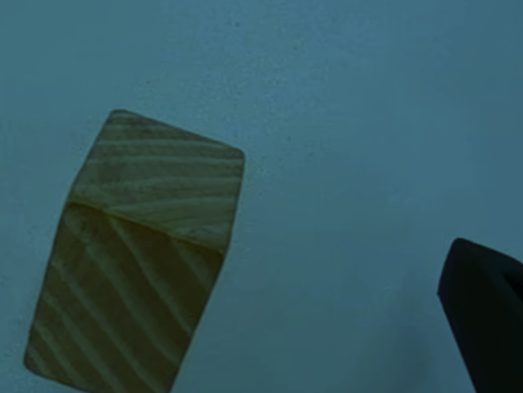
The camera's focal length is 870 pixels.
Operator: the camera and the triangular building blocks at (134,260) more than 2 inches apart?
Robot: Yes.
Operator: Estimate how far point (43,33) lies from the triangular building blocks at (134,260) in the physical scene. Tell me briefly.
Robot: Just about 2.1 inches.
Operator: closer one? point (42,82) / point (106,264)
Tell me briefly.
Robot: Point (106,264) sits closer.
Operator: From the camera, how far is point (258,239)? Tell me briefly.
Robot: It's 6.2 inches away.
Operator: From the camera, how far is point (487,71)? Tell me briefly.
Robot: 6.8 inches, roughly.
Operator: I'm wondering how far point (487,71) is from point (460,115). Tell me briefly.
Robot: Estimated: 0.4 inches.
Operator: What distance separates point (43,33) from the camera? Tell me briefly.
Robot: Around 6.2 inches.
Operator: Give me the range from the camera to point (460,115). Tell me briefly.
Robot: Looks like 6.7 inches.
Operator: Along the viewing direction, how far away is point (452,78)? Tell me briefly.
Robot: Close to 6.7 inches.
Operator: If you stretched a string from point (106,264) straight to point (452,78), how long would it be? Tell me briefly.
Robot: Just about 3.0 inches.
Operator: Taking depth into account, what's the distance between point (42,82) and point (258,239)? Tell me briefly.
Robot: Just about 1.9 inches.
